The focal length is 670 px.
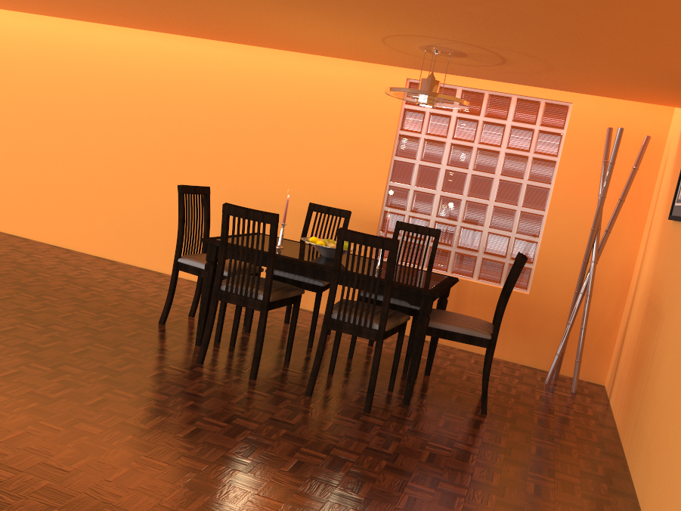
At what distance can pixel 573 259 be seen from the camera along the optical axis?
4274 millimetres

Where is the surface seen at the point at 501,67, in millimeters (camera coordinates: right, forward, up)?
(834, 3470, 972)

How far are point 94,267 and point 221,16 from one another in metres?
2.29

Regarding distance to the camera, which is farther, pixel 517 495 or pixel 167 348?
pixel 167 348

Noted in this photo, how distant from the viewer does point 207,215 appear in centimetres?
398

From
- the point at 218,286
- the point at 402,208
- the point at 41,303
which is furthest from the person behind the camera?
the point at 402,208

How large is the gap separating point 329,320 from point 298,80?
227cm

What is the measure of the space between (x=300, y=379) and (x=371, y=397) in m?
0.44

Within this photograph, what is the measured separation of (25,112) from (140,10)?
2163 mm

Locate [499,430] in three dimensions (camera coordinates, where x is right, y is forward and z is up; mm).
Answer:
(747, 3123, -820)

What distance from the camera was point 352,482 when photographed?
234 cm

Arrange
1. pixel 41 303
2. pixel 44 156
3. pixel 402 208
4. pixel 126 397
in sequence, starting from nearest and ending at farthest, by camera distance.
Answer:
pixel 126 397 < pixel 41 303 < pixel 402 208 < pixel 44 156

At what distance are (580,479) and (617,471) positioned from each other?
0.27 metres

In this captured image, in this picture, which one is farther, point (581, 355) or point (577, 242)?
point (577, 242)

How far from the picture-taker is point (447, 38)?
3.02 m

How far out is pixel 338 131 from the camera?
4679mm

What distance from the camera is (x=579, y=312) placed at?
4.29m

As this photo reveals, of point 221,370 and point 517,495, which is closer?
point 517,495

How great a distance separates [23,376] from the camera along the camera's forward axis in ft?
8.97

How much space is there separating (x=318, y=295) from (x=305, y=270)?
543 millimetres

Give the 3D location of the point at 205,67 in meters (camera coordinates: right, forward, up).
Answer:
(-0.99, 4.95, 1.38)

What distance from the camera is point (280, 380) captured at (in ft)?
10.7

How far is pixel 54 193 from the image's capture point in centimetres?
543
